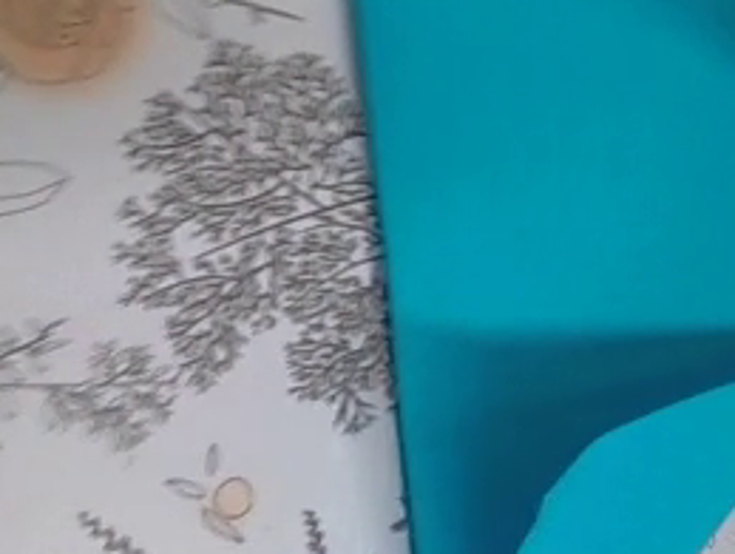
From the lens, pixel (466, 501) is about 21.4 cm away.
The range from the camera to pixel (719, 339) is 22.8 cm.
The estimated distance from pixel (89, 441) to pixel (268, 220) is 4.9 cm.
